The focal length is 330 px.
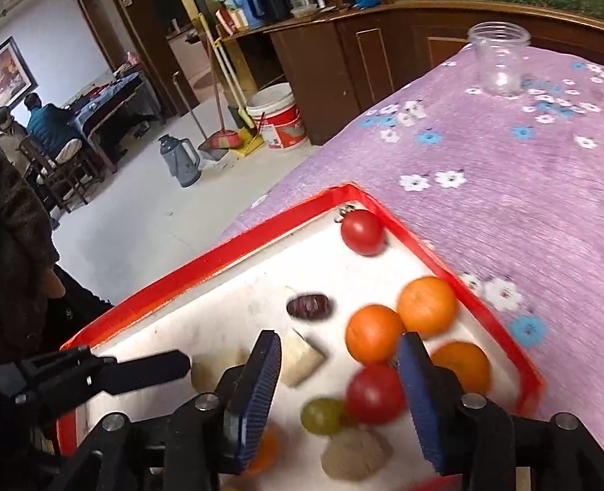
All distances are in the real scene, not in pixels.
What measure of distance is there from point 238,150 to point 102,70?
11.108 feet

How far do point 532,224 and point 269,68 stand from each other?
205.7cm

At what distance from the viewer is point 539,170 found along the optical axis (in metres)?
0.226

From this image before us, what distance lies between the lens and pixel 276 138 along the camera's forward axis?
1849mm

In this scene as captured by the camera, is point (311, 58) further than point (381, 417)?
Yes

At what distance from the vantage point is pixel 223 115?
2316 mm

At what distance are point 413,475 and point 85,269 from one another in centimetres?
242.3

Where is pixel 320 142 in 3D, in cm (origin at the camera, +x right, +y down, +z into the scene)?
(9.5, -58.1, 179.2)

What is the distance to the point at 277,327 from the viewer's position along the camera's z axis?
0.700ft

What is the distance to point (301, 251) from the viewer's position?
252 millimetres

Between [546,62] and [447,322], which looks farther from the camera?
[546,62]

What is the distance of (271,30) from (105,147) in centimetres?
264.2

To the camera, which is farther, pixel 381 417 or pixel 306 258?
pixel 306 258

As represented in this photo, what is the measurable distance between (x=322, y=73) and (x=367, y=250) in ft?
4.569

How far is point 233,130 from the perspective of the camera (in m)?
2.195

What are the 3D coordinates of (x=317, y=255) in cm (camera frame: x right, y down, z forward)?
(1.2, 0.8, 24.5)

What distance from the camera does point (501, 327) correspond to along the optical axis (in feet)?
0.453

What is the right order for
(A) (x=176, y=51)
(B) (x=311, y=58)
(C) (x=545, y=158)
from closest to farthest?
(C) (x=545, y=158) < (B) (x=311, y=58) < (A) (x=176, y=51)

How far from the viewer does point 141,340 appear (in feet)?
0.792

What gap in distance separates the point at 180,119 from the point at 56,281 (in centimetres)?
305.2

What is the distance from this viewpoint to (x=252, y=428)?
74mm

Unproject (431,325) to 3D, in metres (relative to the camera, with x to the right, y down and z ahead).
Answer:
(0.067, 0.042, 0.160)

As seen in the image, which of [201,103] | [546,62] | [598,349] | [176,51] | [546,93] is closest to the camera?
[598,349]
